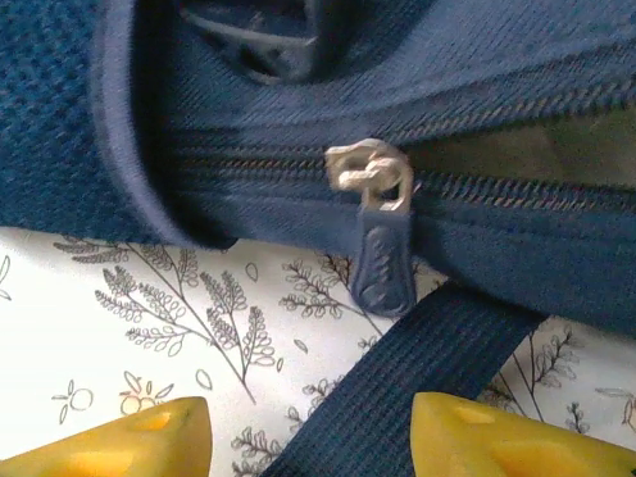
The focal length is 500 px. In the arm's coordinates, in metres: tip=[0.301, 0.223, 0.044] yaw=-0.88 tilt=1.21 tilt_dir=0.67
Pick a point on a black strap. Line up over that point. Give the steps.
Black strap: at (344, 466)
Going straight down, the gripper lands at: (309, 453)
Gap right in the picture: about 0.007 m
Gap up in the picture: about -0.002 m
Picture right, in the arm's axes = (cos(yaw), sin(yaw)) = (cos(-0.88), sin(-0.88)) = (0.637, -0.771)
Picture up, in the arm's axes = (-sin(yaw), cos(yaw)) = (0.771, 0.637)
Move = gap right * picture right + gap up * picture up = 0.007 * (0.637, -0.771) + (-0.002) * (0.771, 0.637) = (0.003, -0.007) m
New position = tip + move = (0.301, 0.223) + (0.003, -0.007) = (0.304, 0.216) m
Distance to move = sqrt(0.003^2 + (-0.007)^2) = 0.008 m
Lined up before the move (within 0.02 m)? 0.008 < 0.02, so yes
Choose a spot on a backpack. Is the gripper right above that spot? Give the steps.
Backpack: at (386, 94)
Going straight down, the gripper lands at: (309, 453)
Gap right in the picture: about 0.010 m
Gap up in the picture: about 0.034 m
Picture right, in the arm's axes = (cos(yaw), sin(yaw)) = (cos(-0.88), sin(-0.88)) = (0.637, -0.771)
Picture up, in the arm's axes = (-sin(yaw), cos(yaw)) = (0.771, 0.637)
Move = gap right * picture right + gap up * picture up = 0.010 * (0.637, -0.771) + 0.034 * (0.771, 0.637) = (0.033, 0.014) m
New position = tip + move = (0.301, 0.223) + (0.033, 0.014) = (0.334, 0.237) m
Distance to move = sqrt(0.033^2 + 0.014^2) = 0.036 m
Lined up (within 0.02 m)? 0.036 >= 0.02, so no
